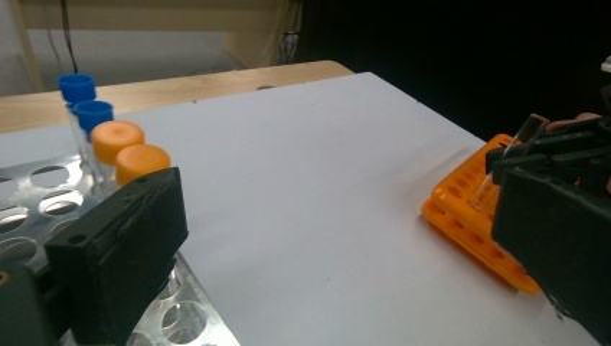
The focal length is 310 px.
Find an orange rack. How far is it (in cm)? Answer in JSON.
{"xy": [463, 222], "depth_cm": 30.1}
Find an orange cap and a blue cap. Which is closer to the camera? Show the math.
Orange cap: pixel (143, 159), depth ≈ 12.6 cm
Blue cap: pixel (77, 84), depth ≈ 16.0 cm
Comparison: 12.6 < 16.0
Closer: orange cap
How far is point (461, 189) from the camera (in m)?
0.32
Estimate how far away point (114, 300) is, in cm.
6.0
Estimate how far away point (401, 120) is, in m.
0.52
